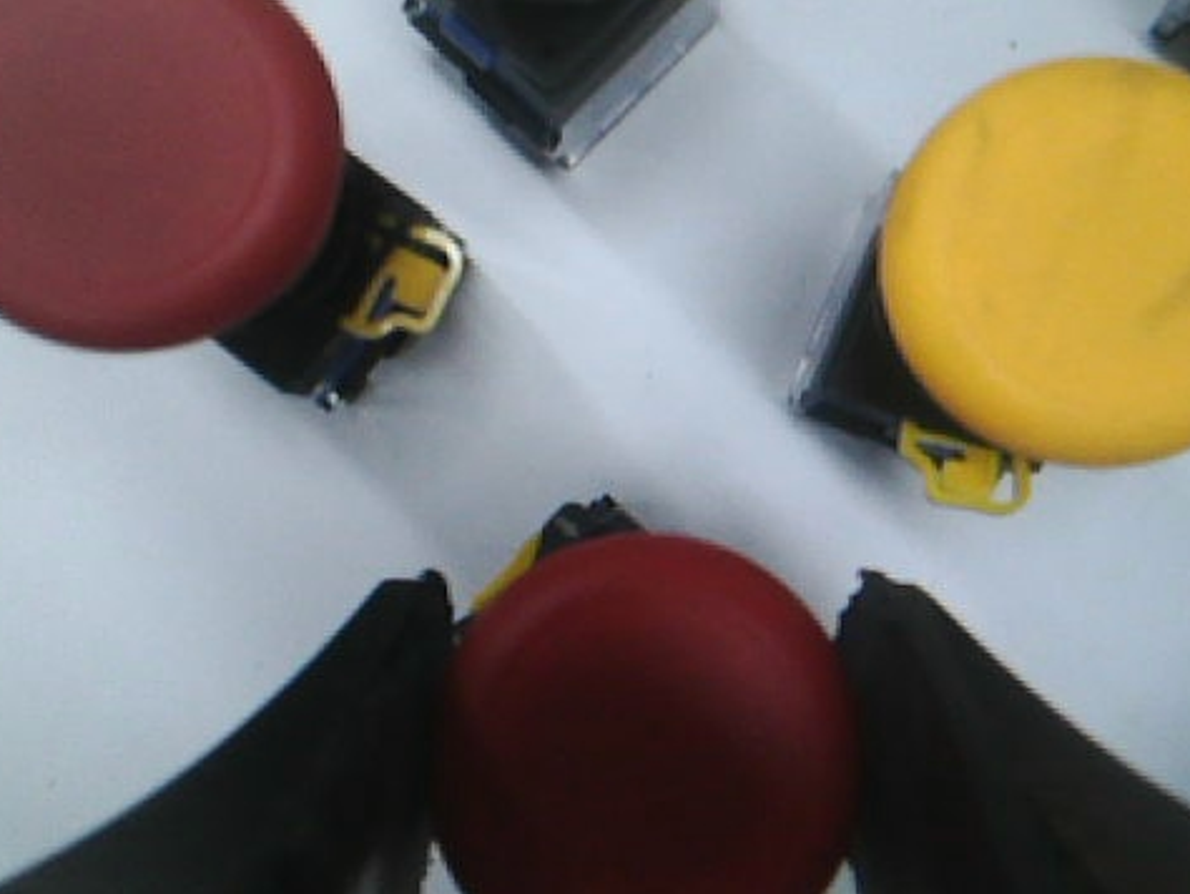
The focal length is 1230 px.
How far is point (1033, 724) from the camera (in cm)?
9.2
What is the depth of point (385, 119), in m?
0.187
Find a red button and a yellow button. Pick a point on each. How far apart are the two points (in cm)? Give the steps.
Red button: at (129, 139), depth ≈ 11.0 cm
Yellow button: at (1093, 249), depth ≈ 11.0 cm
Gap across the image ≈ 8.6 cm
Depth gap = 11.0 - 11.0 = 0.0 cm
Total distance = √(gap across the image² + depth gap²) = √(8.6² + 0.0²) = 8.6 cm
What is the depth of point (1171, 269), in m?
0.110
